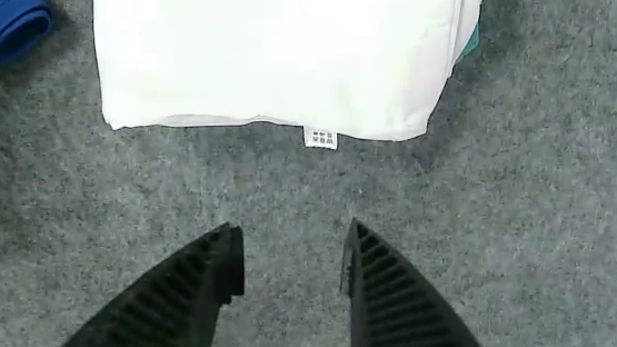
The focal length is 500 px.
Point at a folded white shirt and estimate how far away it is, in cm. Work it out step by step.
Location: (281, 23)
Edges: (93, 30), (477, 30)
Size in the image = 477 - 93 = 384 px
Physical size ≈ 16.1 cm
Distance = focal length * physical size / size in the image = 500 * 16.1 / 384 = 21.0 cm
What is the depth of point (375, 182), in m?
0.28
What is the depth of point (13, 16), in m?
0.22
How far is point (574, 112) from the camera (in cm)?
29.3
